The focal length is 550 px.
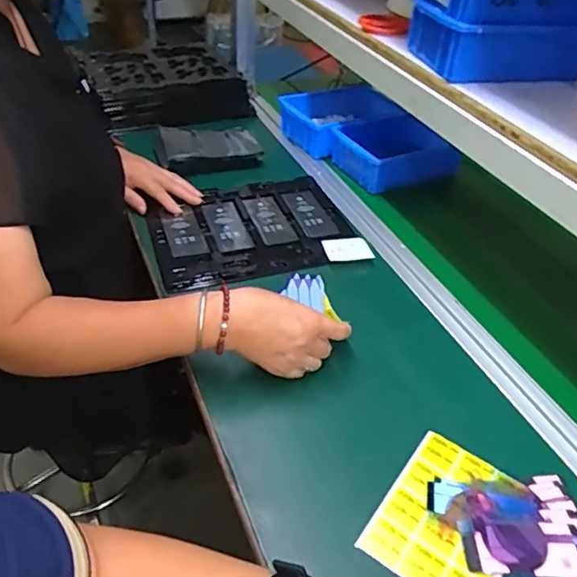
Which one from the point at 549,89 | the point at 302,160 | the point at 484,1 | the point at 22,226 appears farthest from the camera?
the point at 302,160

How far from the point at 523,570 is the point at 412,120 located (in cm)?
68.1

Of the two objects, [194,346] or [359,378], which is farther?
[359,378]

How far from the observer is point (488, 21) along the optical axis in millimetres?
583

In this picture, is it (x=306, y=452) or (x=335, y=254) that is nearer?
(x=306, y=452)

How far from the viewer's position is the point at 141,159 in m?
0.77

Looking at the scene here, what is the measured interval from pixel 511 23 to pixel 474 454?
450 mm

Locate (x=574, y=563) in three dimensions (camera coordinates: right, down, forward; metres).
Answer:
(0.229, 0.220, 0.447)

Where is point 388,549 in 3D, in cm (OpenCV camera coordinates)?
(8.0, 21.0, 44.8)

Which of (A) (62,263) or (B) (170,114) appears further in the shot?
(B) (170,114)

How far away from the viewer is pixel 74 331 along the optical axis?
1.618 feet

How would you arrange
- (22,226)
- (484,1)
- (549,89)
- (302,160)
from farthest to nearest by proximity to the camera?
(302,160) > (549,89) > (484,1) > (22,226)

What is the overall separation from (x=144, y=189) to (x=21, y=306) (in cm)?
30.5

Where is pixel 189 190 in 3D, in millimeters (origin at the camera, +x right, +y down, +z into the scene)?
(-142, -141, 793)

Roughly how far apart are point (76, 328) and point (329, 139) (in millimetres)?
555

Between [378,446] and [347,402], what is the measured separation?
5.7cm

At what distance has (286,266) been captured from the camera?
702mm

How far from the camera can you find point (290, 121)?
942mm

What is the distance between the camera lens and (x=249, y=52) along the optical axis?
1060mm

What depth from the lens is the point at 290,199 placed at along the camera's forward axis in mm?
820

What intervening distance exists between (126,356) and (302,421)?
0.18 metres

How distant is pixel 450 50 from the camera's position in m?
0.60

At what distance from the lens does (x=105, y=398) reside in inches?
31.34
